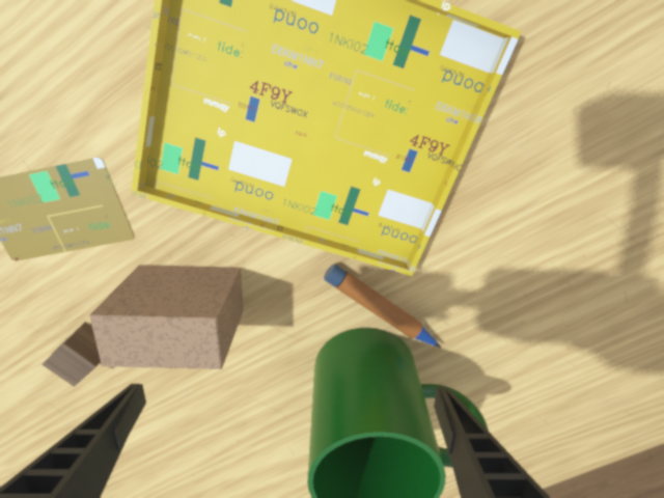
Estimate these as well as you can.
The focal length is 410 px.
which nearer the mug near [374, 404] or the cube near [75, 356]	mug
which nearer the card near [60, 210] or the point at [544, 455]	card near [60, 210]
which nearer the point at [570, 226] or the box near [170, 317]	box near [170, 317]
which nearer the point at [641, 337] or the tray near [316, 116]	tray near [316, 116]
